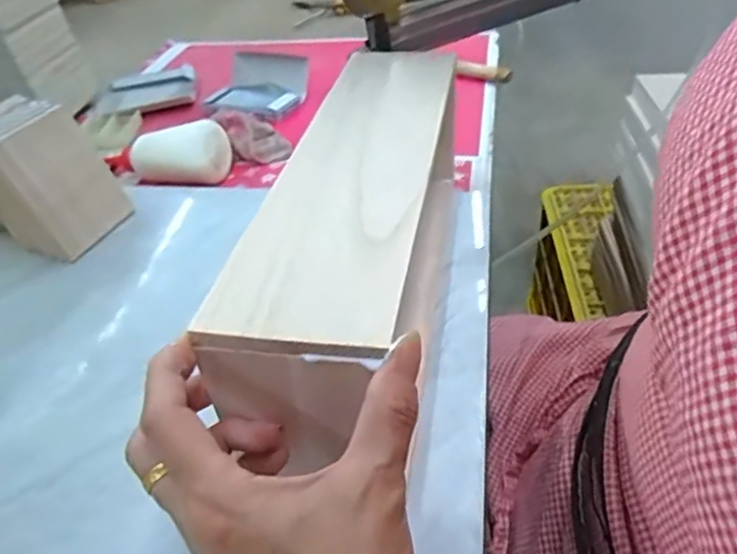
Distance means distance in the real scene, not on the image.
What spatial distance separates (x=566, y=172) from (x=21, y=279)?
6.361ft

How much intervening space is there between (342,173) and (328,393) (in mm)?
147

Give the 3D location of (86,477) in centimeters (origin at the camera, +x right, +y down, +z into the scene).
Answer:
(-16.4, 11.6, 34.6)

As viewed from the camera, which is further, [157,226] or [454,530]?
[157,226]

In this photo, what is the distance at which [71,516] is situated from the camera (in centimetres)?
32.8

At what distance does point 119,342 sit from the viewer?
0.431 metres

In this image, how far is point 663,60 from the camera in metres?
2.311

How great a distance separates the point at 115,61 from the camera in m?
1.134

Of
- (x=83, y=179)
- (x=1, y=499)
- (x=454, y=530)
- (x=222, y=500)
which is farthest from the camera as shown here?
(x=83, y=179)

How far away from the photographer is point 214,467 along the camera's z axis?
0.223 m

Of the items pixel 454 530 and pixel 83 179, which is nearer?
pixel 454 530

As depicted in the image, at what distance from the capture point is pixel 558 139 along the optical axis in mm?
2157

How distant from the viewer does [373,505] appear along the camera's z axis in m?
0.217

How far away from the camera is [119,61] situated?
1.134 metres

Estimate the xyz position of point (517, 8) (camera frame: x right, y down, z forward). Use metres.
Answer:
(0.130, -0.233, 0.518)

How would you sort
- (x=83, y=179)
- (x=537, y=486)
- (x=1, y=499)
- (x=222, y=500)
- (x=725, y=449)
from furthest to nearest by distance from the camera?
(x=83, y=179), (x=537, y=486), (x=1, y=499), (x=222, y=500), (x=725, y=449)

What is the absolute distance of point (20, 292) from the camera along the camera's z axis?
0.490m

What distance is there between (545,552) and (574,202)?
98.4cm

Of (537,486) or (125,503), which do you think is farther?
(537,486)

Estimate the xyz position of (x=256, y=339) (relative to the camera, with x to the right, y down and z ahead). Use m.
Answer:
(-0.046, 0.026, 0.246)

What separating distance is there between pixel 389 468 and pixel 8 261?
0.451m

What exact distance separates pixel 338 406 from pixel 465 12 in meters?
0.386

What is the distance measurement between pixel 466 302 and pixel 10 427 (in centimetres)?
31.4
